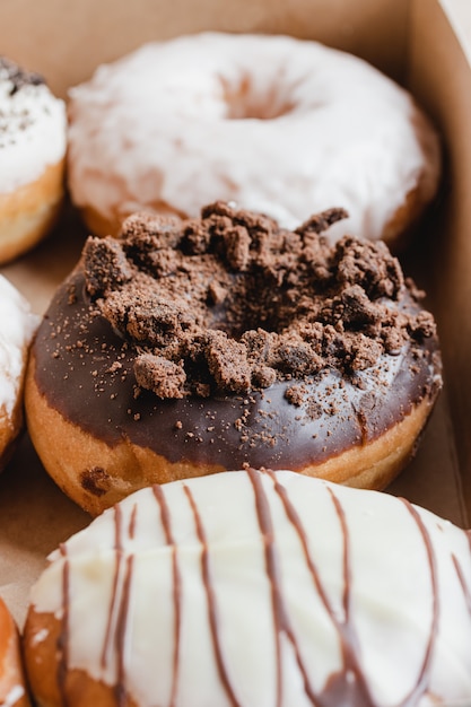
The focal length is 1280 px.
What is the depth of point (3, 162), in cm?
33.1
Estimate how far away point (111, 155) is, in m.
0.342
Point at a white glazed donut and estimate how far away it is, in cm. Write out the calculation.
Location: (249, 134)
Edge pixels: (72, 124), (438, 148)
Size in pixels = √((438 − 72)² + (148 − 124)²) = 367 px
Real size ≈ 9.9 cm
Distance from the camera = focal length × real size / size in pixels = 1280 × 9.9 / 367 = 34.5 cm
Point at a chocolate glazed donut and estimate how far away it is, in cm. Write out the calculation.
Location: (229, 356)
Edge pixels: (29, 373), (436, 339)
Size in pixels = √((436 − 29)² + (373 − 339)²) = 408 px
Real size ≈ 8.7 cm
Distance from the camera = focal length × real size / size in pixels = 1280 × 8.7 / 408 = 27.3 cm
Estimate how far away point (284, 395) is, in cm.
26.3
